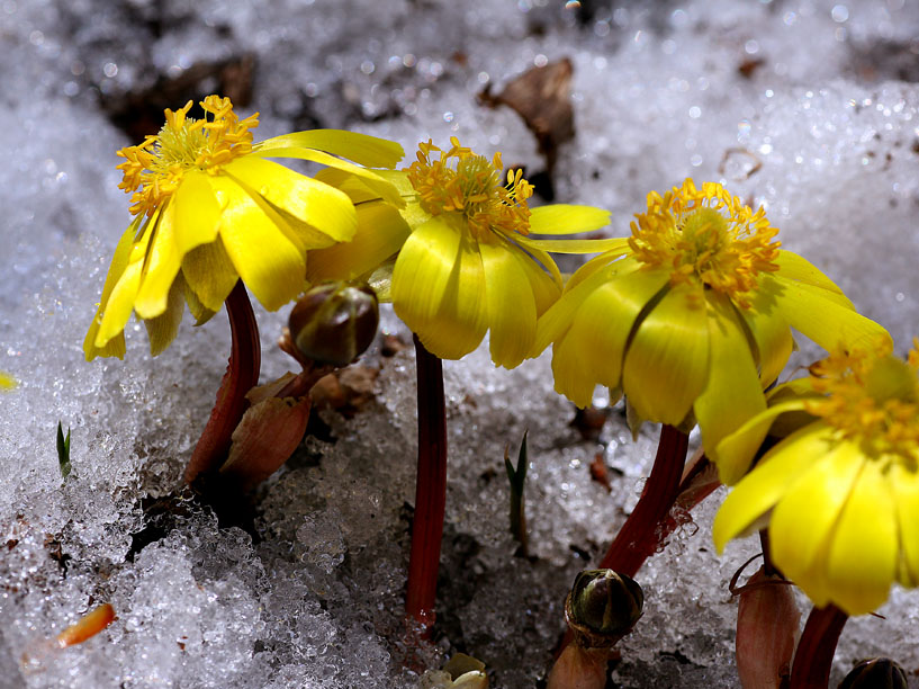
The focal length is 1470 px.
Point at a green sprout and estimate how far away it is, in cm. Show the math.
Pixel: (517, 495)
Edges: (521, 556), (524, 431)
Apparent span = sqrt((524 - 521)**2 + (556 - 431)**2) = 125 px
Physical span ~ 1.9 cm
Depth = focal length * physical span / apparent span = 1470 * 1.9 / 125 = 22.3 cm
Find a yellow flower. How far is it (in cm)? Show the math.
Pixel: (693, 314)
Edges: (538, 345), (838, 287)
Apparent span = sqrt((838 - 538)**2 + (345 - 287)**2) = 306 px
Physical span ~ 3.8 cm
Depth = focal length * physical span / apparent span = 1470 * 3.8 / 306 = 18.3 cm
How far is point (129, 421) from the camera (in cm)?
20.9
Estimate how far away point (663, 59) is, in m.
0.320
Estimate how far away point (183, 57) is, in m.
0.303
